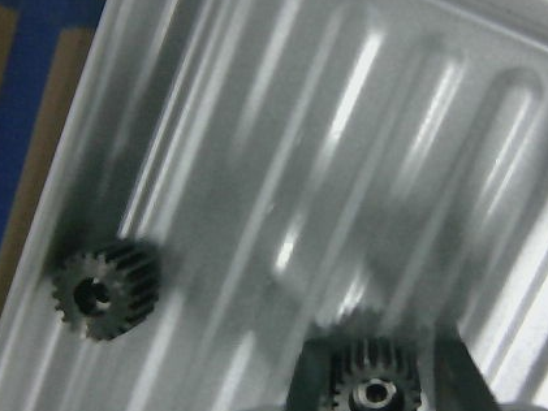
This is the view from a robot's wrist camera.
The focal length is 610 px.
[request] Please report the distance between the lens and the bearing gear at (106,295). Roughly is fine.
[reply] 0.14 meters
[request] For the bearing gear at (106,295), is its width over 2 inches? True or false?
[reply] False
